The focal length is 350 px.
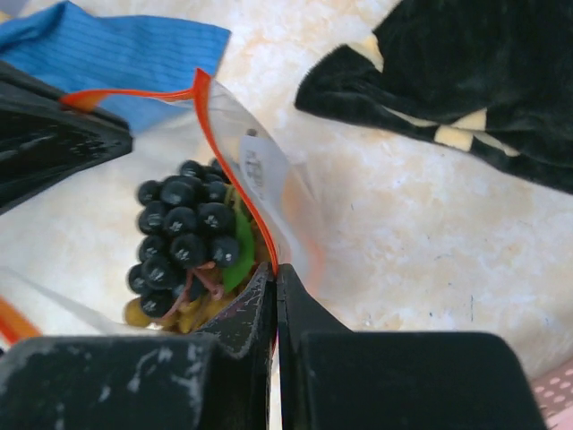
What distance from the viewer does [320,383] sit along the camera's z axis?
0.032 m

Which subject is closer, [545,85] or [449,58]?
[545,85]

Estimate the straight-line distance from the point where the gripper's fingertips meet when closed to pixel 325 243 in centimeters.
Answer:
23.3

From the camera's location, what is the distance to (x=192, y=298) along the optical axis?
18.9 cm

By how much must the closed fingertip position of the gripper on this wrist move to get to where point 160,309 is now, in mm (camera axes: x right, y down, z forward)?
(-63, 28, 36)

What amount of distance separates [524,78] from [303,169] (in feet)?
0.707

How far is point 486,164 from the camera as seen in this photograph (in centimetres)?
36.2

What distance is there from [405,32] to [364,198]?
0.548 ft

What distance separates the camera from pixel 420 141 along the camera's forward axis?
1.244 feet

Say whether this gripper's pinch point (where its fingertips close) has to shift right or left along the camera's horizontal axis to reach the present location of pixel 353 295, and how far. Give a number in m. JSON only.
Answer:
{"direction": "right", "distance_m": 0.073}

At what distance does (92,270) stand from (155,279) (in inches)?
11.76

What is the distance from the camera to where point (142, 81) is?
1.483 feet

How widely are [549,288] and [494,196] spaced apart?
9.9 cm

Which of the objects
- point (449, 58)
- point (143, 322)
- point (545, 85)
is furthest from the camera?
point (449, 58)

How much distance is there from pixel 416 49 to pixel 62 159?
30.1 centimetres

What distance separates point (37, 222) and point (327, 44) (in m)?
0.431

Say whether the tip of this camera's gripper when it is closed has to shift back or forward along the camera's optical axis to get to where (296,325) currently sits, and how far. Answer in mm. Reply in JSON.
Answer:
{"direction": "back", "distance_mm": 69}

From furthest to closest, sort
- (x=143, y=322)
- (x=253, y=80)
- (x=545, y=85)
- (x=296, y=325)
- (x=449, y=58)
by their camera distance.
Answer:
(x=253, y=80)
(x=449, y=58)
(x=545, y=85)
(x=143, y=322)
(x=296, y=325)

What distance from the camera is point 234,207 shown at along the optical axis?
0.654ft

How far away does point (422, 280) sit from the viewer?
1.156ft

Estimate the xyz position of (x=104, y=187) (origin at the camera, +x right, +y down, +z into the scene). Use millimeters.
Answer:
(-230, -38, 440)

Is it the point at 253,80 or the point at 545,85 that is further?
the point at 253,80

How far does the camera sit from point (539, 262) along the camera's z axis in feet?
1.102

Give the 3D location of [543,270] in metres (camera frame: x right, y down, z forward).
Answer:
(0.248, 0.050, 0.334)

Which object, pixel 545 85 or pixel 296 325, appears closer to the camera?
pixel 296 325

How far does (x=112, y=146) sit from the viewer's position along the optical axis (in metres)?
0.161

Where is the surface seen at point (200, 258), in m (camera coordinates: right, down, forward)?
(-0.044, 0.021, 0.181)
